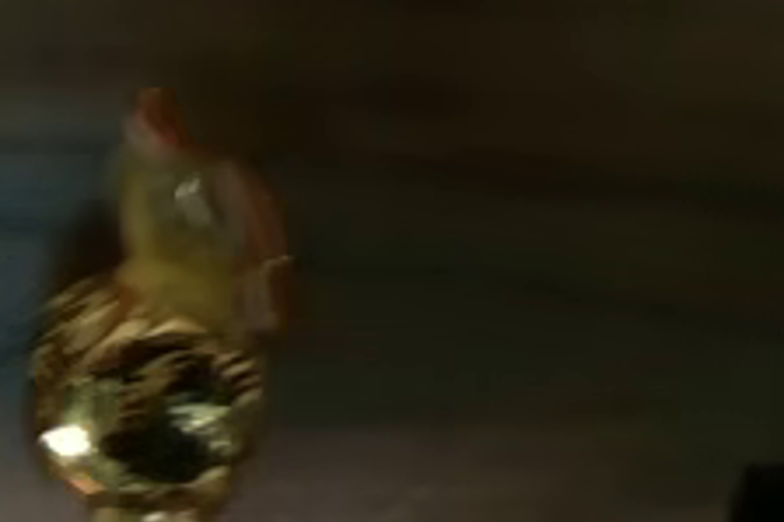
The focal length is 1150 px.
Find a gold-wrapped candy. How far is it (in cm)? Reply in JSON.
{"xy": [155, 390], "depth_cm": 10.1}
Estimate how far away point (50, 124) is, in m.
0.106
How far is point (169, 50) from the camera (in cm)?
10.4
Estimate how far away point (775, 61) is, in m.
0.107
